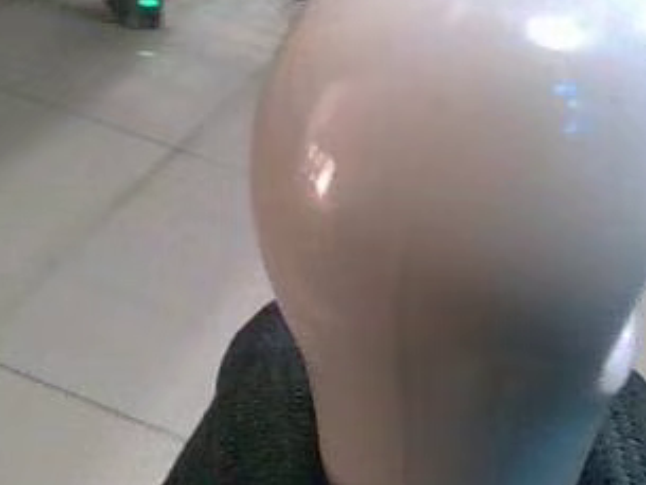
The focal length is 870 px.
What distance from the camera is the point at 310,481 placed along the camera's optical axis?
0.063 m

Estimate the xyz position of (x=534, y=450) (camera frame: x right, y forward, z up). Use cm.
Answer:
(1.4, 5.6, -1.4)

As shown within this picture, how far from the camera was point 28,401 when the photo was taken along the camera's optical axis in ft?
2.842

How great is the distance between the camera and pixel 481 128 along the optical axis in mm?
56

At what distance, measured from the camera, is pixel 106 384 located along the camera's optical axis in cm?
89.3

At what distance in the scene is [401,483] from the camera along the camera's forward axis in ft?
0.187

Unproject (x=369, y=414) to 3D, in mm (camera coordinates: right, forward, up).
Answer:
(3, 55, -11)

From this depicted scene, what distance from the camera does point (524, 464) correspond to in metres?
0.056

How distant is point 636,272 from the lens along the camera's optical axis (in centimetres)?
5.8

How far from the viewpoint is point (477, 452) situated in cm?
5.5

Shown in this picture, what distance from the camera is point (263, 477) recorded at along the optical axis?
63 millimetres
